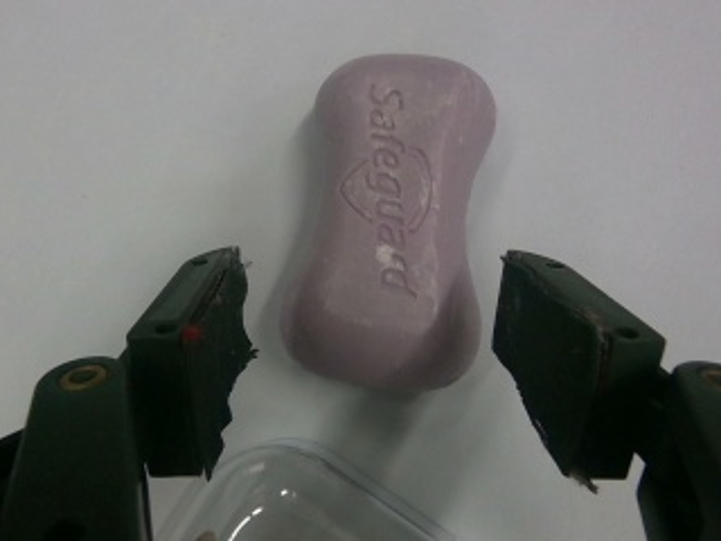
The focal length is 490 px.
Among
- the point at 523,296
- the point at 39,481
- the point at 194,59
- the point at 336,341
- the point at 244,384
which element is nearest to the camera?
the point at 39,481

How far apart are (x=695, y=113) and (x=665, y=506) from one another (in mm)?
134

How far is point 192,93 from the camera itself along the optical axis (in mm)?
167

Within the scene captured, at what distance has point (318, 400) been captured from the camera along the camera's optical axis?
13.9 centimetres

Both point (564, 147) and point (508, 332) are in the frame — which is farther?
point (564, 147)

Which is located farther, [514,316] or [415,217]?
[415,217]

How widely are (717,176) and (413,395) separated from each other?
11.0 cm

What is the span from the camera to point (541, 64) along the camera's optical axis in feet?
0.531

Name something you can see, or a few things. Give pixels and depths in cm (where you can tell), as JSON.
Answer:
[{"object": "lilac Safeguard soap bar", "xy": [393, 222], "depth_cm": 11.8}, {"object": "clear plastic lid", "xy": [300, 501]}]

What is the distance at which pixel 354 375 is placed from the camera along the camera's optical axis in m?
0.119

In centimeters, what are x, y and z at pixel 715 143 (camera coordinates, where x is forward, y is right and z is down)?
(15.2, 10.5, -3.8)

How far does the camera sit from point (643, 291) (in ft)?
0.468

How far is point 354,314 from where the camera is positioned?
0.114 m

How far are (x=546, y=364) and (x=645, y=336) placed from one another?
0.057 feet

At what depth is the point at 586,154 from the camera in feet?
0.503

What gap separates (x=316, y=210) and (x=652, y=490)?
11.2 cm

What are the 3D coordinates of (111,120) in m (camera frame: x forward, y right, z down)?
(0.166, -0.088, -0.053)

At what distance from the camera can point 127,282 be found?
0.151m
